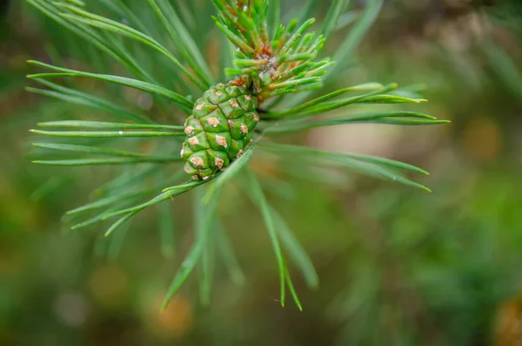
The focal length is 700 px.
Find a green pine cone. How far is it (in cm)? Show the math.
Location: (218, 129)
Endpoints: (192, 178), (242, 86)
Size in pixels = sqrt((242 - 192)^2 + (178 - 86)^2) = 105 px
True size: about 3.2 cm
Distance from the camera = focal length * true size / size in pixels = 700 * 3.2 / 105 = 21.3 cm
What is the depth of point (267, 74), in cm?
21.8
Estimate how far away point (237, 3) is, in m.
0.21
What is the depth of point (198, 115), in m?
0.22
